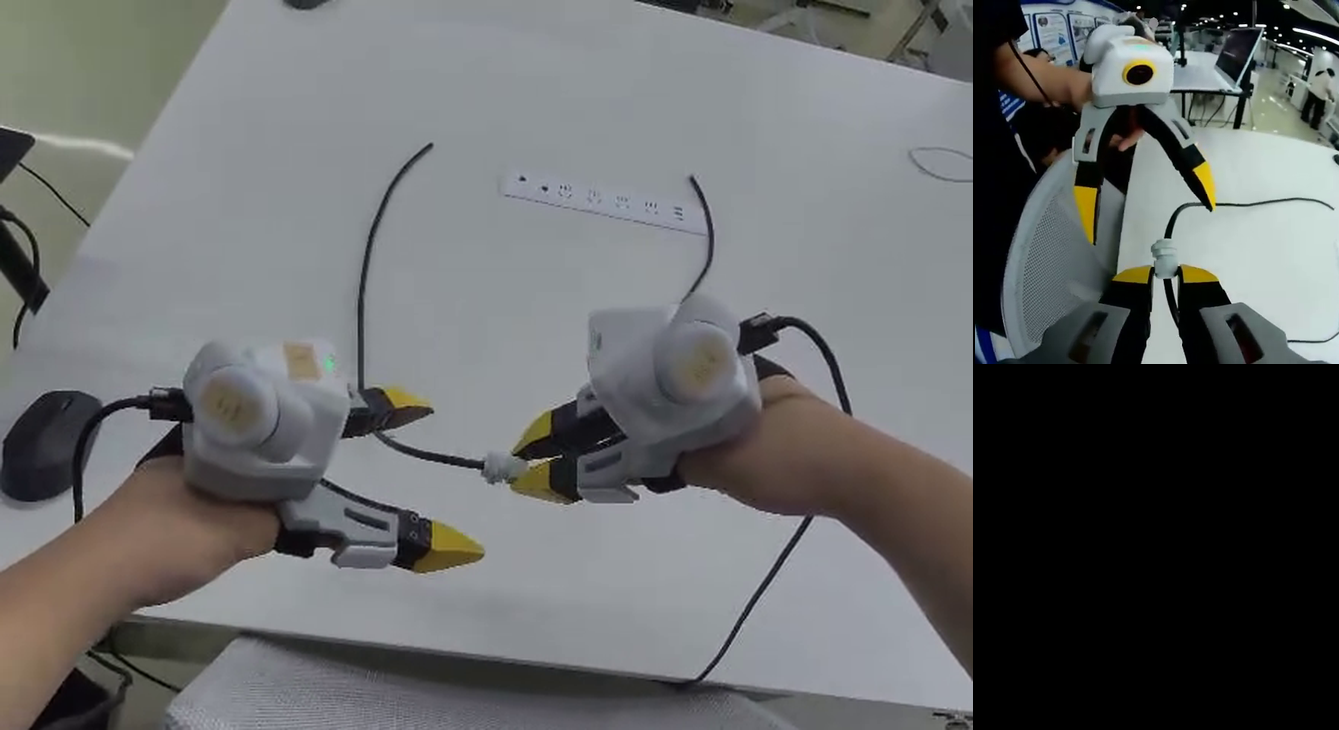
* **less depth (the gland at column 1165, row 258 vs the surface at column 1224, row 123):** gland at column 1165, row 258
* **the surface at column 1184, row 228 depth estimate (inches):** 12.0
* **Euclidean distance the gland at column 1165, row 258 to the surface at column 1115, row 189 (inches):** 10.1
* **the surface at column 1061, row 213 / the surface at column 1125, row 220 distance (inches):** 5.4
